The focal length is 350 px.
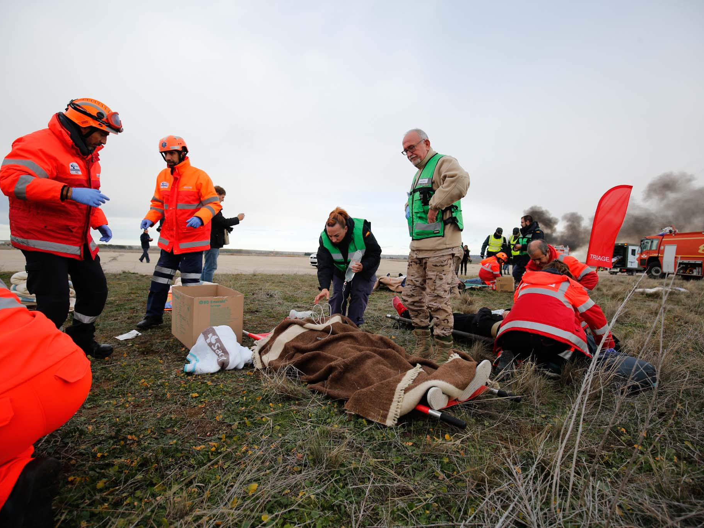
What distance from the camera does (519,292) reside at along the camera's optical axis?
9.55 ft

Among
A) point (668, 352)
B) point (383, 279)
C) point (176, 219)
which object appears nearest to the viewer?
point (668, 352)

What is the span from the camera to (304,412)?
2056mm

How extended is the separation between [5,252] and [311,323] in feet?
79.7

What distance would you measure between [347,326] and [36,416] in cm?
200

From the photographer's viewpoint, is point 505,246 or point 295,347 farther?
point 505,246

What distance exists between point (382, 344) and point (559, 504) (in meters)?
1.41

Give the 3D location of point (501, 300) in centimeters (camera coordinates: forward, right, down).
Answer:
(731, 317, 78)

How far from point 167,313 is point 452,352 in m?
3.88

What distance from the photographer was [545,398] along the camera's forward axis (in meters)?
2.32

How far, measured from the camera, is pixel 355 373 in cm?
229

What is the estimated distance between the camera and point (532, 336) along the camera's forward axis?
2.61 meters

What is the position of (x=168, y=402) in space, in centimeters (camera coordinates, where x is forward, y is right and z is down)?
(215, -113, 85)

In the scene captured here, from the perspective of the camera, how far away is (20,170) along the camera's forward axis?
234 centimetres

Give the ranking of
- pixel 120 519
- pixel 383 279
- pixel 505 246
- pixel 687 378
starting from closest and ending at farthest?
pixel 120 519 < pixel 687 378 < pixel 383 279 < pixel 505 246

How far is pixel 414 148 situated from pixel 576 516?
117 inches

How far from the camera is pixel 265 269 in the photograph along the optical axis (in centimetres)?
1606

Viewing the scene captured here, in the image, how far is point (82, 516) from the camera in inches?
49.8

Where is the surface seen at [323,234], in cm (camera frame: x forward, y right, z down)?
(402, -33, -34)

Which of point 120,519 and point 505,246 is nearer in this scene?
point 120,519

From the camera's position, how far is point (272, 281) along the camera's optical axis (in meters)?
9.16

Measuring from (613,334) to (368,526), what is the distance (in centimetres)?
379

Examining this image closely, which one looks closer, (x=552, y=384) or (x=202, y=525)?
(x=202, y=525)
